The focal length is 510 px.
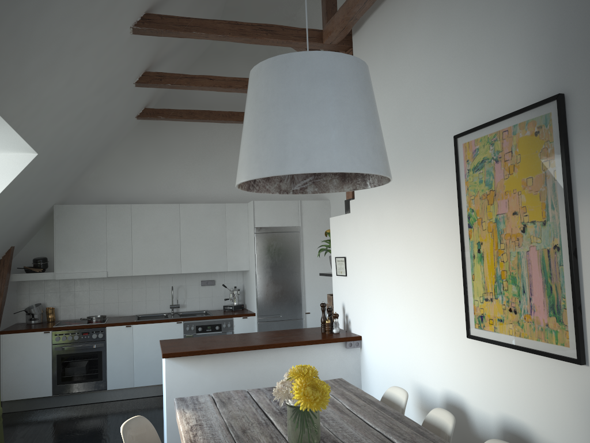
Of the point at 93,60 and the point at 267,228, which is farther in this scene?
the point at 267,228

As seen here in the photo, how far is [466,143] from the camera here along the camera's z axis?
2911 mm

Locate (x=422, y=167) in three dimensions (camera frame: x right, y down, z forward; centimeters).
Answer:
(86, -36, 343)

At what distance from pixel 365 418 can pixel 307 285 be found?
4.12 metres

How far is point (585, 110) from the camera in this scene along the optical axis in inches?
85.2

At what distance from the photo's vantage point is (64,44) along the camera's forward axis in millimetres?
3271

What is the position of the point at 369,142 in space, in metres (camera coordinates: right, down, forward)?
(0.30, -0.32, 2.06)

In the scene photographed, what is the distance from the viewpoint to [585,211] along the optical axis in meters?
2.18

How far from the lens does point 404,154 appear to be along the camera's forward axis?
144 inches

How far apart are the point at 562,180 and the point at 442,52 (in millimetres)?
1296

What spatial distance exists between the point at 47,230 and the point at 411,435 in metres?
5.72

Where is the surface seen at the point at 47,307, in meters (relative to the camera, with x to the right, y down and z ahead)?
(-3.17, 1.10, 6.54)

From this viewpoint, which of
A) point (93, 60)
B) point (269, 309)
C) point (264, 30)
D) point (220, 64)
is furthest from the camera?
point (220, 64)

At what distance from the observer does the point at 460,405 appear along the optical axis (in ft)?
10.0

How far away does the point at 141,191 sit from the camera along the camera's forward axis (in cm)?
698

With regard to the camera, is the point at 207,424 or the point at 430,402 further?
the point at 430,402

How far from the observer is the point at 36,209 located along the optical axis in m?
5.69

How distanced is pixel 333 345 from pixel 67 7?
10.5ft

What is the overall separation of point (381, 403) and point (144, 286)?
4.73m

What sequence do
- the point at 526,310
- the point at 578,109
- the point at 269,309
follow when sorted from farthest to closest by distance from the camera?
the point at 269,309 → the point at 526,310 → the point at 578,109

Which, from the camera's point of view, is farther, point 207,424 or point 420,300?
point 420,300

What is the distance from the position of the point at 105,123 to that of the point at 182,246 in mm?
1853

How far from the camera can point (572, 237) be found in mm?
2214
